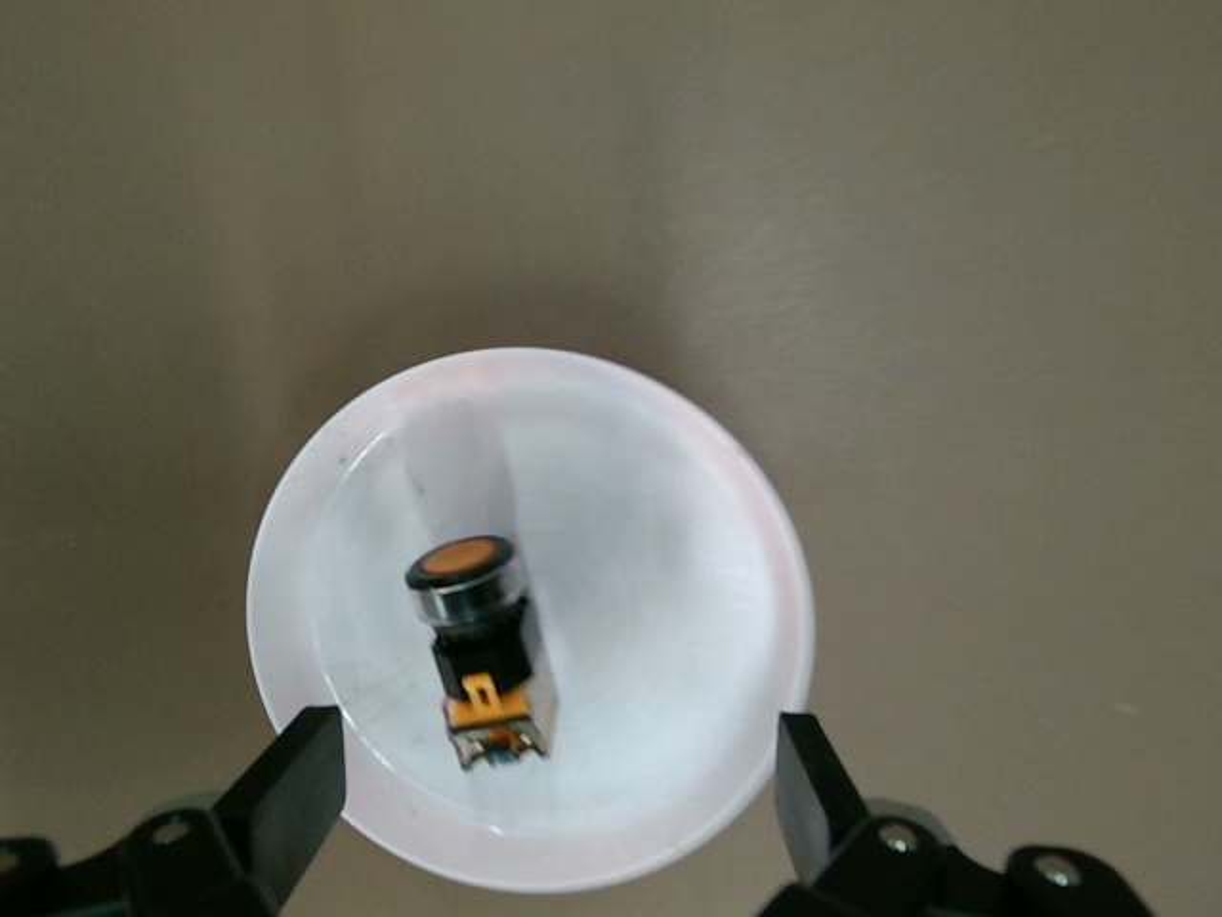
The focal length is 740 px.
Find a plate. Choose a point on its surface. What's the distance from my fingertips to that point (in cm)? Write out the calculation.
Where the fingertips would meet: pixel (567, 730), depth ~ 16.4 cm
Plate: pixel (655, 539), depth ~ 24.7 cm
Ahead = object depth - fingertip depth = 24.7 - 16.4 = 8.3 cm
Right of the fingertips ~ 2.4 cm
Down from the fingertips ~ -3.4 cm
Distance = sqrt(ahead**2 + right**2 + down**2) = sqrt(8.3**2 + 2.4**2 + (-3.4)**2) = 9.3 cm
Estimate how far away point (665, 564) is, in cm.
24.9
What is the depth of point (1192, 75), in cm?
22.4
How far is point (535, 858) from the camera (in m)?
0.256
